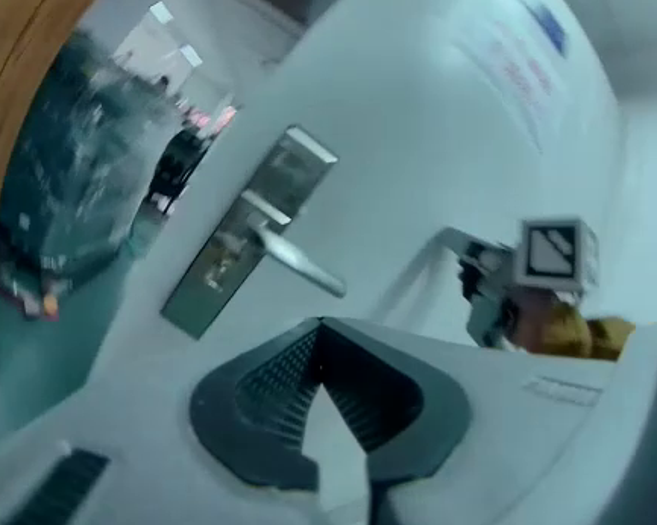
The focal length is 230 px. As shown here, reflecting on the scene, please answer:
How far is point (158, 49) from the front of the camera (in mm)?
2087

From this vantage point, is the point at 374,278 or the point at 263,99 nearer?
the point at 263,99

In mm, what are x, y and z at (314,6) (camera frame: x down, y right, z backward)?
(-1874, -65, -1043)

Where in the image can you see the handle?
[301,264]

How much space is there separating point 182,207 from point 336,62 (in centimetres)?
26.3

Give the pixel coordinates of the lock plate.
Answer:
(245, 232)

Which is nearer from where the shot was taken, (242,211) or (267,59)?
(242,211)

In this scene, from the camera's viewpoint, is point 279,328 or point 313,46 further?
point 279,328

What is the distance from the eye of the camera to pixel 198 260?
0.257 meters

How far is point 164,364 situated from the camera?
11.96 inches

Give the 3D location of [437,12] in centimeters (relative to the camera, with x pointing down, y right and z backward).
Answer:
(-37.8, 18.8, -21.0)

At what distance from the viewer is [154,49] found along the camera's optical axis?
80.53 inches

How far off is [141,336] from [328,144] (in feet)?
1.237

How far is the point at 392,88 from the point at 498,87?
22.3cm

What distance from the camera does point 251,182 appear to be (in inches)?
9.51

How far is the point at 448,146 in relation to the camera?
284 millimetres

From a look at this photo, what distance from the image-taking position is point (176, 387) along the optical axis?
0.323 metres

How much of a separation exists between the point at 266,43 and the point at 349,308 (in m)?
3.064

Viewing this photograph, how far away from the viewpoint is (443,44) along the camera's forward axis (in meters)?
0.231
